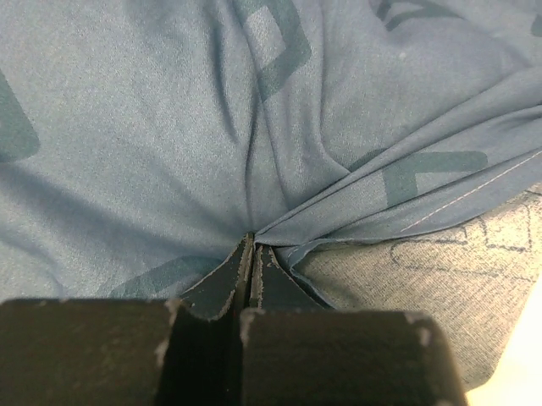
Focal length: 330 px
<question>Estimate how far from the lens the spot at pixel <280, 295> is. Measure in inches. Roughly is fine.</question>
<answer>Approximately 3 inches</answer>
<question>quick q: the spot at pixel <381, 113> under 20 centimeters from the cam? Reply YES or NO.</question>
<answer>YES</answer>
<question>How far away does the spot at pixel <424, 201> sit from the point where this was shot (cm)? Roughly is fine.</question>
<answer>Approximately 14 centimeters</answer>
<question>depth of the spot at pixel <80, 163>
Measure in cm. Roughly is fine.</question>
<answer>Approximately 15 centimeters</answer>
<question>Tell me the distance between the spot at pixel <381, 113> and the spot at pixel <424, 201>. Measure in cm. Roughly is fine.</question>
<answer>Approximately 4 centimeters</answer>
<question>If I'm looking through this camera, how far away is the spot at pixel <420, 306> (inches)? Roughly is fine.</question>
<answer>Approximately 6 inches</answer>
